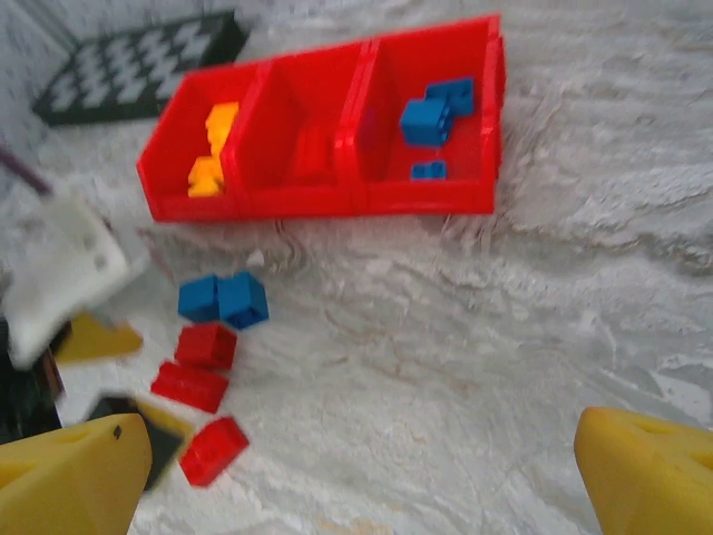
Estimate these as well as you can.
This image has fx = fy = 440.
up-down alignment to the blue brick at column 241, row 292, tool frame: 4.4in down.
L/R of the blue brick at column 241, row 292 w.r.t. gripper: Left.
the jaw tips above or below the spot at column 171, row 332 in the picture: Below.
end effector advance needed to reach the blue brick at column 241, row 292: 10.6in.
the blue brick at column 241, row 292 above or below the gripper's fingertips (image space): Above.
